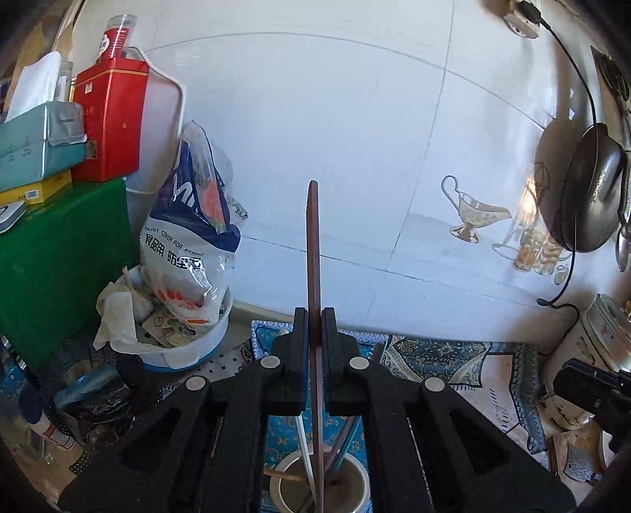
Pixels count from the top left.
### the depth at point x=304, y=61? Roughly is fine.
227 millimeters.

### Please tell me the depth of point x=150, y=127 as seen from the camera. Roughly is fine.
279 millimeters.

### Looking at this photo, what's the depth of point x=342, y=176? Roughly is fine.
293 millimeters.

